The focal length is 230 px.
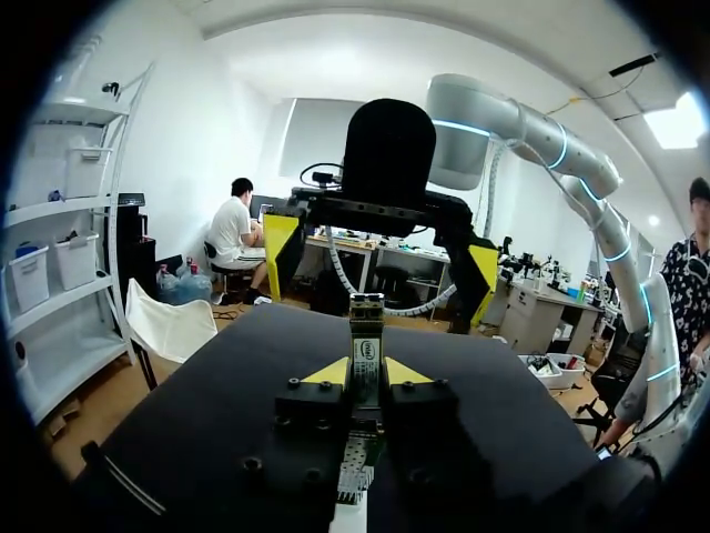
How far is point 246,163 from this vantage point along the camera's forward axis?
256.3cm

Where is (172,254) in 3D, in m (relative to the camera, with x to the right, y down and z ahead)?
(-1.877, -0.164, 1.687)

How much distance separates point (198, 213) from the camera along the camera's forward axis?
1.970m

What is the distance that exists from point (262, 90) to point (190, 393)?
11.546 ft

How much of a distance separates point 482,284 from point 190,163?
2.588 metres

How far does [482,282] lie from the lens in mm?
101

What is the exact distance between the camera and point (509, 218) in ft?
8.391

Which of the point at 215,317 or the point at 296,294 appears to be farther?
the point at 296,294

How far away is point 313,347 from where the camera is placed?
0.425m

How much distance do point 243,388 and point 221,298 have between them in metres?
2.167

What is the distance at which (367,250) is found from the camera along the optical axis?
2.163 m

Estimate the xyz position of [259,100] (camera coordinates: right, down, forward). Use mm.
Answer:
(-1438, -2303, 2270)

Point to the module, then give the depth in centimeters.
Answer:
(366, 339), 10.6 centimeters

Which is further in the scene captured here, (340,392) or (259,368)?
(259,368)

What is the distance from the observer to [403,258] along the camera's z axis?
8.718ft

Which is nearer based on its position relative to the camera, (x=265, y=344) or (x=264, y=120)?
(x=265, y=344)

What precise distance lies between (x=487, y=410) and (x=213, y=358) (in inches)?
18.25

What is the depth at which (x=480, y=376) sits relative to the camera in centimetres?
39.5
